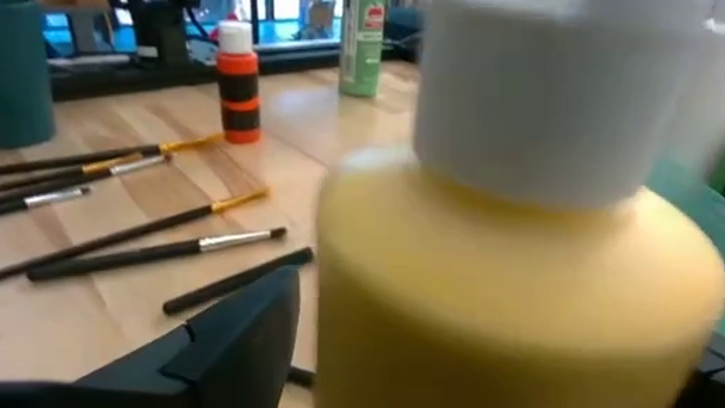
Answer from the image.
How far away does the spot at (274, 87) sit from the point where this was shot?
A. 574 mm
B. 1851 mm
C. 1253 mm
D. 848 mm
A

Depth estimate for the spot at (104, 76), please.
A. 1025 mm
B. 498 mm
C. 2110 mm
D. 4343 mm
B

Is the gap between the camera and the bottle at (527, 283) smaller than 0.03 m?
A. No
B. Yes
A

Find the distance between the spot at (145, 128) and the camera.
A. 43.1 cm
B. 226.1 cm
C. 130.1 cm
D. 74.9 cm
A

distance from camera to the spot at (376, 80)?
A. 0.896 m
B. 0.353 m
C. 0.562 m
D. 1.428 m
C

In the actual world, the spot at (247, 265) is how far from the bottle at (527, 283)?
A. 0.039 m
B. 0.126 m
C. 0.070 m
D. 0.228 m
D

